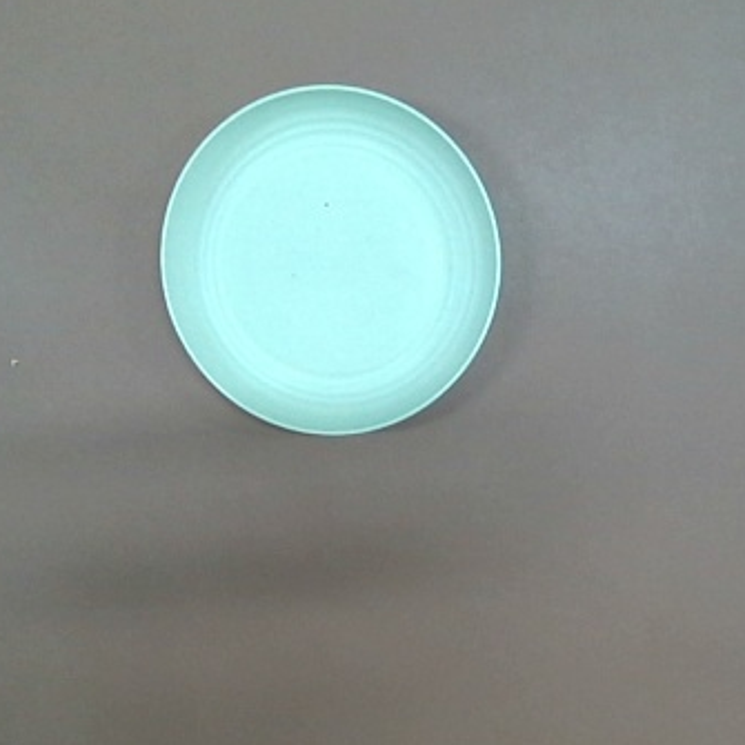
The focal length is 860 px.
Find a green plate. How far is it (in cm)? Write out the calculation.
Pixel: (332, 263)
Edges: (252, 104), (408, 416)
Apparent span = √((408 − 252)² + (416 − 104)²) = 349 px
Actual span ≈ 22.5 cm
Depth = focal length × actual span / apparent span = 860 × 22.5 / 349 = 55.4 cm
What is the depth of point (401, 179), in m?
0.57
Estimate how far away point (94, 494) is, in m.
0.63
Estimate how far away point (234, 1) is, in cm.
55.5
